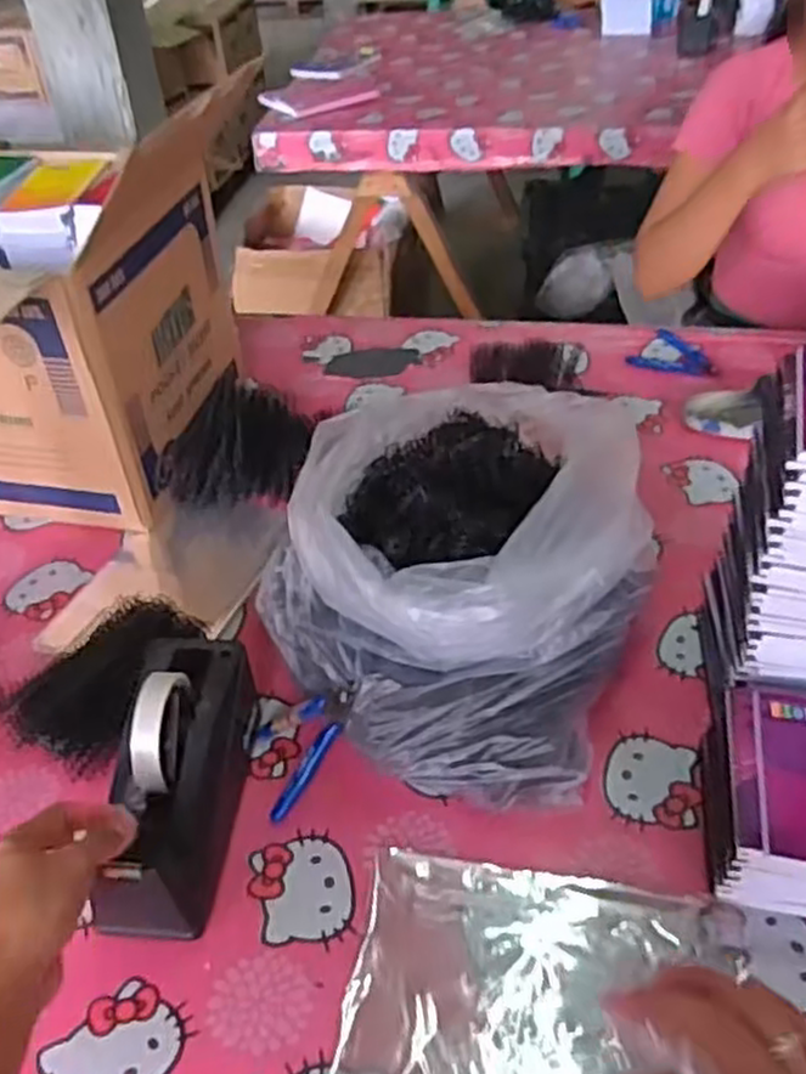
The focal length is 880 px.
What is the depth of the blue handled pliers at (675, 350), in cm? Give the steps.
Opposite edges: (625, 358), (714, 371)
Real size across the line of sight ≈ 11.7 cm
Size in the image = √((714 - 625)² + (371 - 358)²) = 90 px
Depth = focal length · real size / size in the image = 880 · 11.7 / 90 = 114.4 cm
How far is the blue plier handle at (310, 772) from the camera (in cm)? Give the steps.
Opposite edges: (336, 722), (274, 823)
Real size across the line of sight ≈ 9.1 cm
Size in the image = √((336 - 274)² + (823 - 722)²) = 119 px
Depth = focal length · real size / size in the image = 880 · 9.1 / 119 = 67.3 cm
